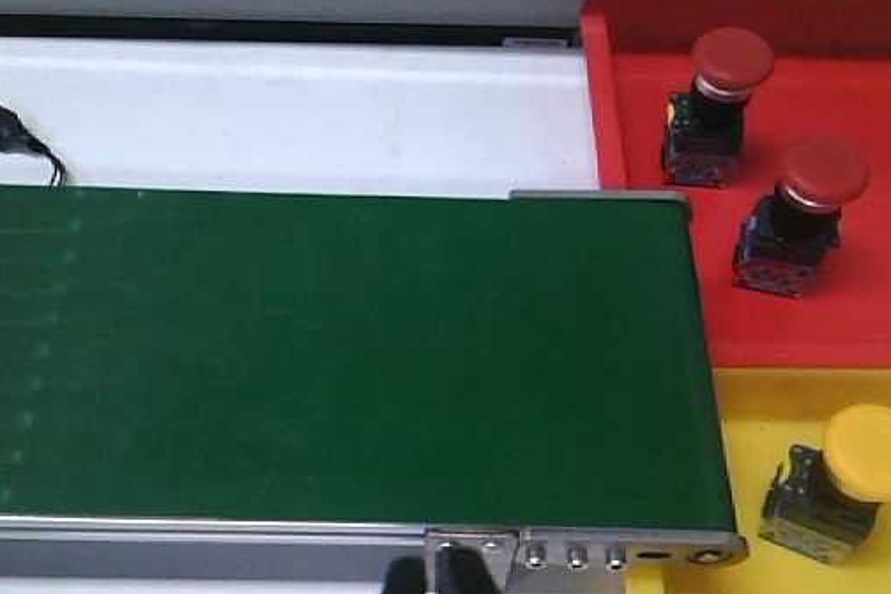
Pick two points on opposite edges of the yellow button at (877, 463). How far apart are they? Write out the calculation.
True span ≈ 3.5 cm
Opposite edges: (877, 405), (877, 501)
Span in pixels = 501 - 405 = 96 px
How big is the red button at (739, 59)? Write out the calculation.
True span ≈ 3.6 cm
Opposite edges: (693, 59), (773, 59)
Span in pixels = 773 - 693 = 80 px
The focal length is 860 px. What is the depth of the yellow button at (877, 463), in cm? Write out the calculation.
Depth = focal length × true span / span in pixels = 860 × 3.5 / 96 = 31.4 cm
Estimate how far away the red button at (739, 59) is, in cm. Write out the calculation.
Depth = focal length × true span / span in pixels = 860 × 3.6 / 80 = 38.7 cm
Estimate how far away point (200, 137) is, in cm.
47.8
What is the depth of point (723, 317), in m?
0.422
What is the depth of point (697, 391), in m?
0.329
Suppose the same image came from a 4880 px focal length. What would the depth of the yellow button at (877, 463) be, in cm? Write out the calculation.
Depth = focal length × true span / span in pixels = 4880 × 3.5 / 96 = 177.9 cm
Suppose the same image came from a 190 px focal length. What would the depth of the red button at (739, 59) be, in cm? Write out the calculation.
Depth = focal length × true span / span in pixels = 190 × 3.6 / 80 = 8.6 cm
